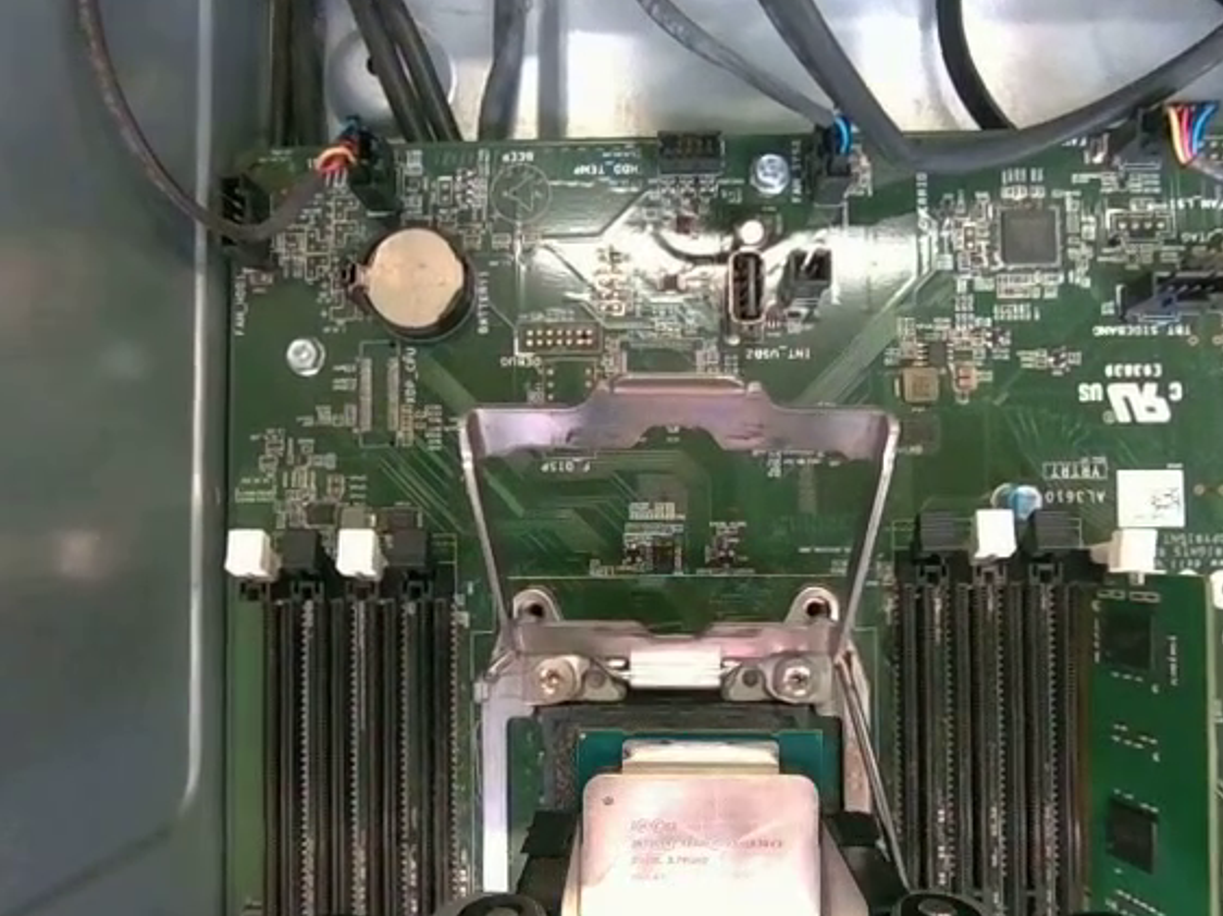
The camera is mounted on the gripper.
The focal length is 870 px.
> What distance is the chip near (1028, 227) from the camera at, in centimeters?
About 17.1 cm from the camera.
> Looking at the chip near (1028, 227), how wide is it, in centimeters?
Probably around 1.2 cm.
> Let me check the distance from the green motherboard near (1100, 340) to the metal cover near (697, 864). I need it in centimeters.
Roughly 12.8 cm.
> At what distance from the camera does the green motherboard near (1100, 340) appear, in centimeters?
I'd say 17.0 cm.
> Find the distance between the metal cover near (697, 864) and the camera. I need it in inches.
It's roughly 6.1 in from the lens.
